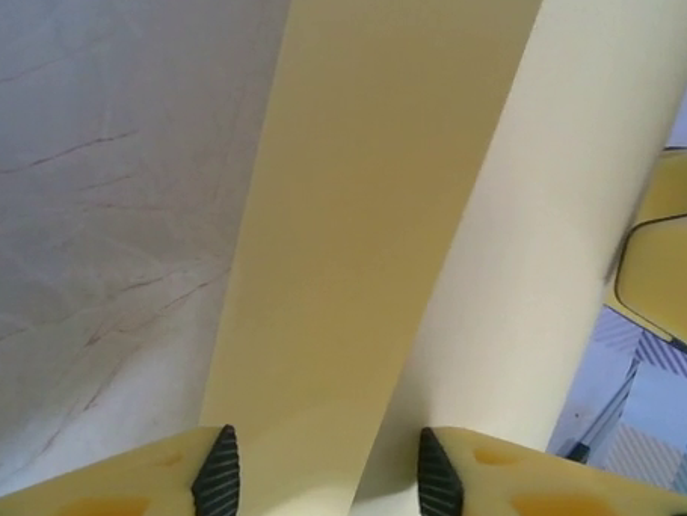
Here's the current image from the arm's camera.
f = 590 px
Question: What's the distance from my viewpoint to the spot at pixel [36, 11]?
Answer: Around 71 millimeters

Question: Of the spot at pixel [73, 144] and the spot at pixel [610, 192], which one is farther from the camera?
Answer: The spot at pixel [610, 192]

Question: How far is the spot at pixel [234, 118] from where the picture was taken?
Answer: Around 103 millimeters

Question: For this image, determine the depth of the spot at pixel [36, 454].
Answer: Around 94 millimeters

